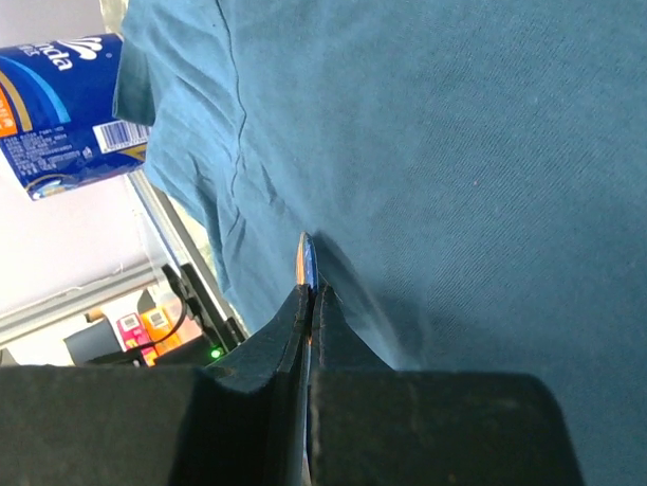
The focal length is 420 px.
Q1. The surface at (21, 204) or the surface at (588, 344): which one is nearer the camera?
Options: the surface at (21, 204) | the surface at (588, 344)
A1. the surface at (588, 344)

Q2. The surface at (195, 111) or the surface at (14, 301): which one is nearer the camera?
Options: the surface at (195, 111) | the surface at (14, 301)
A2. the surface at (195, 111)

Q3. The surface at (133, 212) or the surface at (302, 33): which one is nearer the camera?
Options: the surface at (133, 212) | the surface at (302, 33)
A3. the surface at (302, 33)

